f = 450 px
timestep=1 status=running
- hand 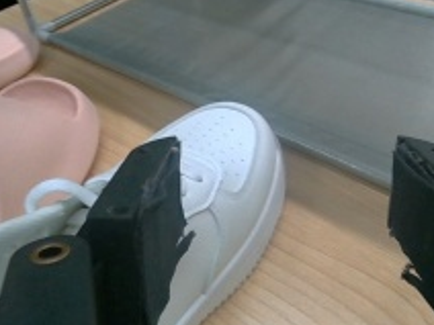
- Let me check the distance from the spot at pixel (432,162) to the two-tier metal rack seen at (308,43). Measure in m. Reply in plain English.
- Close to 0.375 m.
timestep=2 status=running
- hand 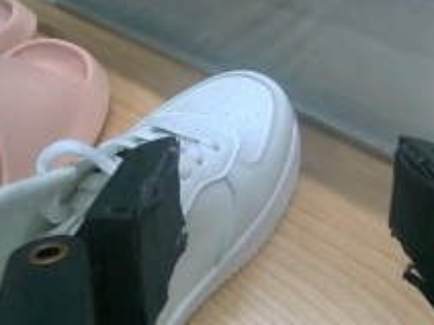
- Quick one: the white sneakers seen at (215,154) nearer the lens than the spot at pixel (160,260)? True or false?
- False.
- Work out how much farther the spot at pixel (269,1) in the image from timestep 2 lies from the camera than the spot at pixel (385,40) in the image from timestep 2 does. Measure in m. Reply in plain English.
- Depth difference is 0.067 m.
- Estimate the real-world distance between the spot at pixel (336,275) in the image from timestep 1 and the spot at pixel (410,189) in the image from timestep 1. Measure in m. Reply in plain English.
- That's roughly 0.180 m.
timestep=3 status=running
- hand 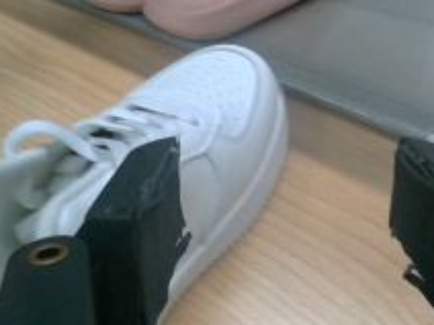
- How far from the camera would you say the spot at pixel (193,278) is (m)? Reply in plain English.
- The spot at pixel (193,278) sits about 0.227 m away.
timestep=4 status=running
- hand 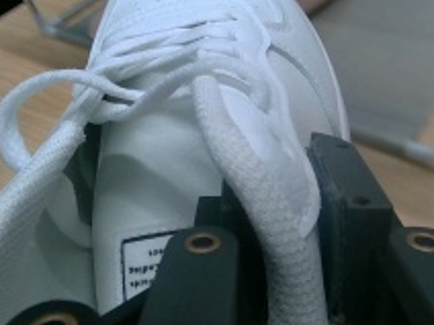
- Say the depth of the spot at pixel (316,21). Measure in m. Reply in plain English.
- About 0.426 m from the camera.
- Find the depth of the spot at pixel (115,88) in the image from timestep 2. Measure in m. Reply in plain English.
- Somewhere near 0.379 m.
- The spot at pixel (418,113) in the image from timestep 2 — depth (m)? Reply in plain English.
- Close to 0.319 m.
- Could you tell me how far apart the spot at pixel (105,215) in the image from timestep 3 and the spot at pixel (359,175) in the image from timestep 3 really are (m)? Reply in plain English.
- 0.218 m or so.
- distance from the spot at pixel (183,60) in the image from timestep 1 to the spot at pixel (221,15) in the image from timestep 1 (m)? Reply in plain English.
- It comes to 0.096 m.
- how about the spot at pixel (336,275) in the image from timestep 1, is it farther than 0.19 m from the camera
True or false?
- True.
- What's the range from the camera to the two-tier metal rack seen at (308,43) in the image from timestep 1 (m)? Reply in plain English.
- It's roughly 0.440 m from the lens.
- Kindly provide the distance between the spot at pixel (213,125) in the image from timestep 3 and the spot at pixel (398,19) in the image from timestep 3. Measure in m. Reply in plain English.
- Roughly 0.234 m.
